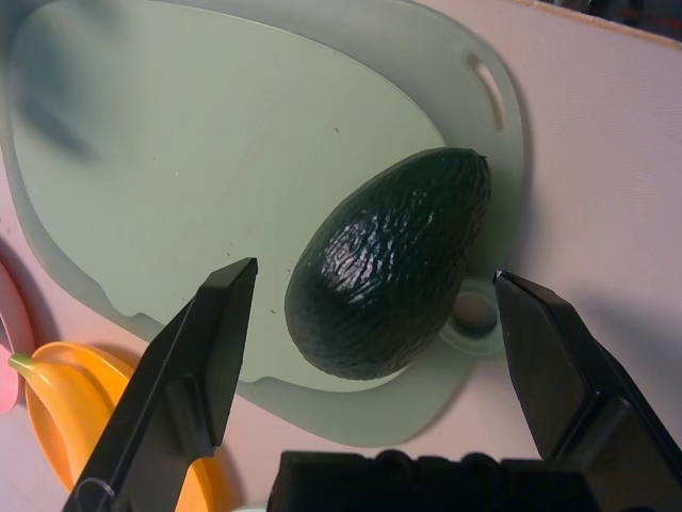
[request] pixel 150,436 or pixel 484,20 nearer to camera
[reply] pixel 150,436
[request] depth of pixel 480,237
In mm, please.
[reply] 165 mm
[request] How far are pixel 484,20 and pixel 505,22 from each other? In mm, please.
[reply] 7 mm
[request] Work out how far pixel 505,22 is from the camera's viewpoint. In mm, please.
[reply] 139 mm
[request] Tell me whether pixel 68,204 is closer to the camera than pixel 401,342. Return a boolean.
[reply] false
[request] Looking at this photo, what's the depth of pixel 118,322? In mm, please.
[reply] 300 mm
